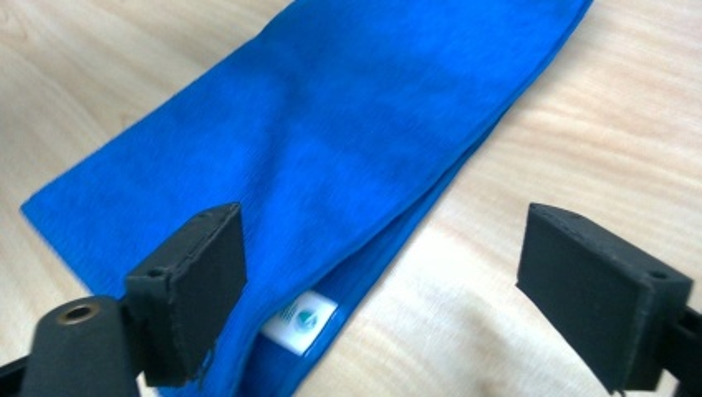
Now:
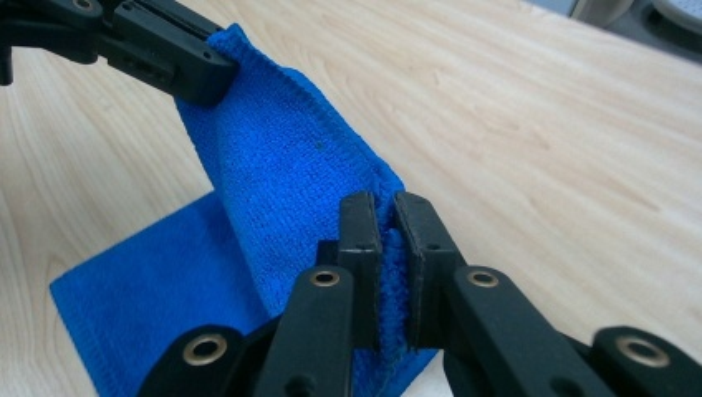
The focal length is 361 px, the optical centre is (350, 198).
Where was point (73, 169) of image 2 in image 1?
[113, 51]
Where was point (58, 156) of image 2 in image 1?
[94, 45]
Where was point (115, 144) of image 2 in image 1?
[144, 25]
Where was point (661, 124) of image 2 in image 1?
out of view
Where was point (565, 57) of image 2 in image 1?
out of view
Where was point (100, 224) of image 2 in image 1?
[156, 84]
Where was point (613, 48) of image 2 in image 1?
out of view
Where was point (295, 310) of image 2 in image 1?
on the gripper
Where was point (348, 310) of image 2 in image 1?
on the gripper
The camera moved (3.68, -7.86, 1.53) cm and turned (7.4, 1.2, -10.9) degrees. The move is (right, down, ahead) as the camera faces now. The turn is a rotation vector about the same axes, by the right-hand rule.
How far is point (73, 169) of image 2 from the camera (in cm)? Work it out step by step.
Same point in image 1: (113, 51)
Lens distortion: small
With the camera's turn undone = (113, 51) rotated by (-7.4, -1.2, 10.9) degrees = (141, 61)
Parallax in y = 61 − 169 = -108 px
Pixels from centre = 61 − 198 = -137 px
Depth = (focal length × move down − pixels from centre × move ahead) / parallax = (361 × (-7.86) − (-137) × 1.53) / (-108) = (-2837.46 − (-209.61)) / (-108) = -2627.85 / (-108) = 24.3 cm
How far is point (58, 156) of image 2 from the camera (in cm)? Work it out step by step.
Same point in image 1: (94, 45)
Lens distortion: small
With the camera's turn undone = (94, 45) rotated by (-7.4, -1.2, 10.9) degrees = (125, 52)
Parallax in y = 52 − 156 = -104 px
Pixels from centre = 52 − 198 = -146 px
Depth = (focal length × move down − pixels from centre × move ahead) / parallax = (361 × (-7.86) − (-146) × 1.53) / (-104) = (-2837.46 − (-223.38)) / (-104) = -2614.08 / (-104) = 25.1 cm
